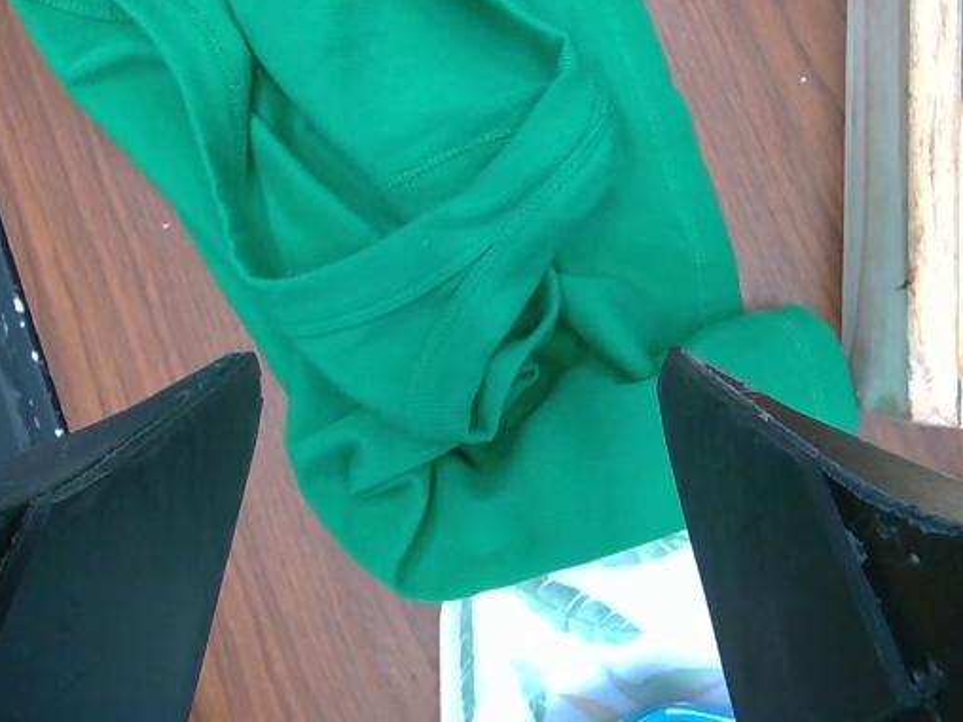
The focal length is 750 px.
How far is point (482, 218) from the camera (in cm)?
25.3
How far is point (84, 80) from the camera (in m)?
0.294
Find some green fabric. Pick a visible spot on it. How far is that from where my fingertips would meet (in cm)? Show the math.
Where the fingertips would meet: pixel (457, 368), depth ≈ 14.9 cm
Green fabric: pixel (363, 35), depth ≈ 27.1 cm
Forward = object depth − fingertip depth = 27.1 − 14.9 = 12.2 cm
Right of the fingertips ≈ -3.5 cm
Down from the fingertips ≈ -10.7 cm
Total distance = √(forward² + right² + down²) = √(12.2² + (-3.5)² + (-10.7)²) = 16.6 cm
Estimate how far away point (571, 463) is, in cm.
25.2
